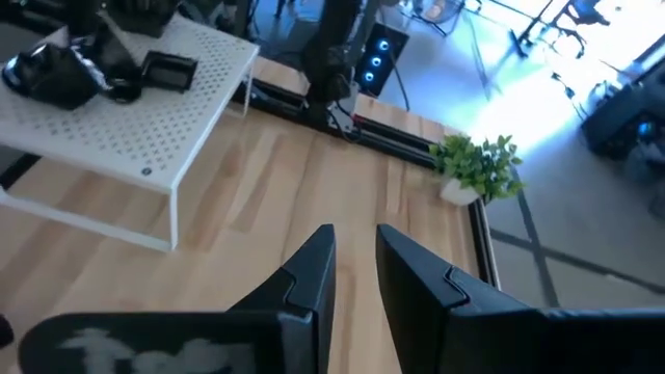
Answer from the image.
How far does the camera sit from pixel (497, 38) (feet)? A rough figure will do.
13 ft

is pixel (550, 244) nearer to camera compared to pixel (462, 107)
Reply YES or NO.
YES

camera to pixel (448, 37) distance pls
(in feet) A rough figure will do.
12 ft

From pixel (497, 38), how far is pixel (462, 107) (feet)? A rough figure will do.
6 ft

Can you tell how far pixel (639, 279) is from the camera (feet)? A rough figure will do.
7 ft

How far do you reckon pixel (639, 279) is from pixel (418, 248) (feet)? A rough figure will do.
9 ft

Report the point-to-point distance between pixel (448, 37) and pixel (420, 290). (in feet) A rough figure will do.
14 ft

